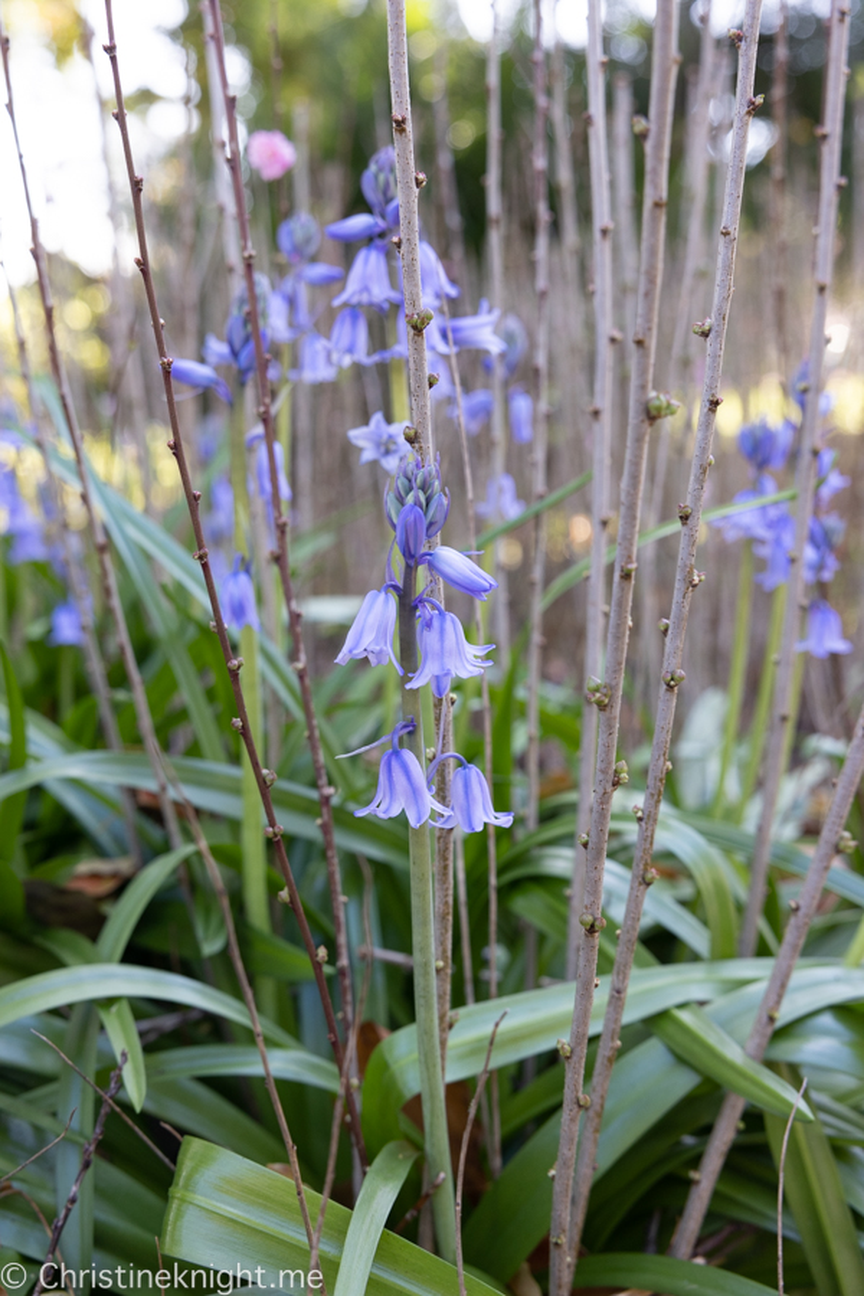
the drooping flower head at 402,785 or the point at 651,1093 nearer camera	drooping flower head at 402,785
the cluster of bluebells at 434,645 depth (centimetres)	30.2
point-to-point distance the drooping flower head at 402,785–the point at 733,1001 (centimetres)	21.6
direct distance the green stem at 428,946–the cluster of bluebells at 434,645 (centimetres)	9.5
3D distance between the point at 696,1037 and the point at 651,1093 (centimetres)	2.7
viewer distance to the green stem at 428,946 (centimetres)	33.8
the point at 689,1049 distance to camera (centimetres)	42.1
